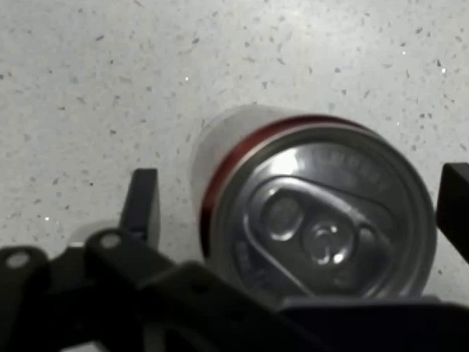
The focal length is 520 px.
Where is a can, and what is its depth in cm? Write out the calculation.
Position in the image: (315, 210)
Edge pixels: (196, 210), (427, 193)
Apparent span = sqrt((427 - 196)^2 + (210 - 193)^2) = 232 px
Real span: about 5.5 cm
Distance = focal length * real span / apparent span = 520 * 5.5 / 232 = 12.3 cm
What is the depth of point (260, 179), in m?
0.121
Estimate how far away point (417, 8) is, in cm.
22.5
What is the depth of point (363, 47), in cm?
22.5
